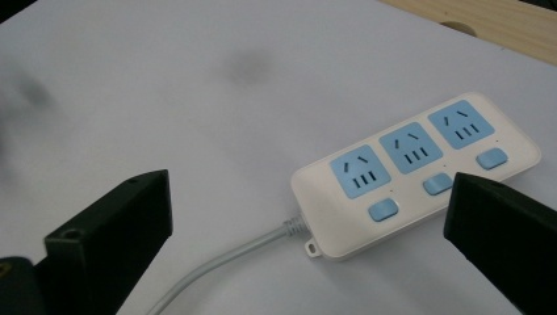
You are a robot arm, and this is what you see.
Question: How big is the power strip along its longest side (millimetres)?
Answer: 163 mm

Question: How far would I have to move to get from the power strip at (369, 190) to the socket at (413, 150) in a straight line (millimetres)?
Answer: 45 mm

Question: From where this photo was taken, how far away is the socket at (413, 150) (millimetres)?
Answer: 208 mm

Question: How wide must the gripper open to fit around the power strip (millimetres)?
Answer: 69 mm

Question: Hey, how wide's the socket at (413, 150) (millimetres)?
Answer: 33 mm

